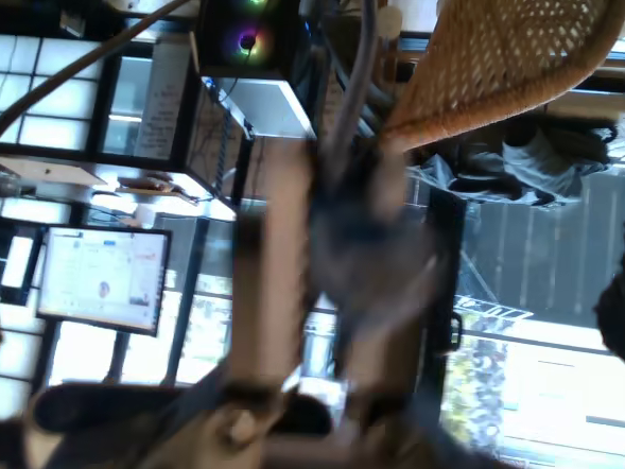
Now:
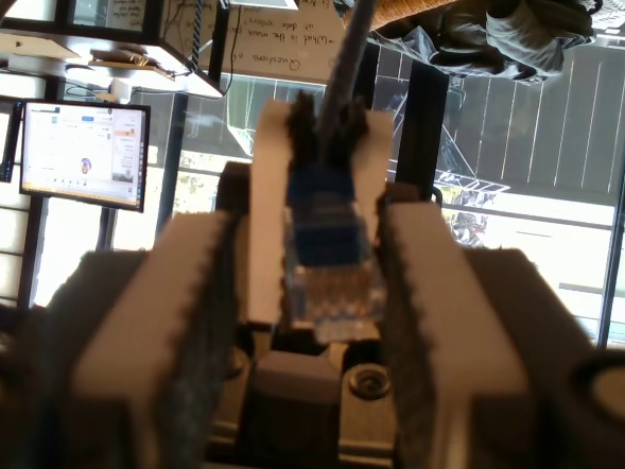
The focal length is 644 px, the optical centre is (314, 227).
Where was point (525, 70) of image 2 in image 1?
[543, 196]
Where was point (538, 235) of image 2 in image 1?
[561, 364]
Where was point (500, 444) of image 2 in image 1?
on the gripper
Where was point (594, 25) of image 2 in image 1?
[610, 154]
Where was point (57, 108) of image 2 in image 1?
[80, 233]
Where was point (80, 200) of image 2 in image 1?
[95, 324]
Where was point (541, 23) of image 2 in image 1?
[558, 152]
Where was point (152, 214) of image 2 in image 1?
[165, 340]
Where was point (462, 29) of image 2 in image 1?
[479, 157]
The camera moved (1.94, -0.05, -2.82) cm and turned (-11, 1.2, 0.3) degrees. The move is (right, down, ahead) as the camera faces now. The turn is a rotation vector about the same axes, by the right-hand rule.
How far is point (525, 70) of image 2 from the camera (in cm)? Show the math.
Match in image 1: (543, 196)
Lens distortion: small
Without the rotation = (543, 196) rotated by (11, -1.2, -0.3) degrees = (534, 69)
Parallax in x = 534 - 525 = 9 px, too small to triangulate
Estimated depth ≈ 217.1 cm
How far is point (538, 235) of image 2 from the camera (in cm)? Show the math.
Match in image 1: (561, 364)
Lens distortion: small
Without the rotation = (561, 364) rotated by (11, -1.2, -0.3) degrees = (541, 237)
Parallax in x = 541 - 538 = 3 px, too small to triangulate
Estimated depth ≈ 317.6 cm
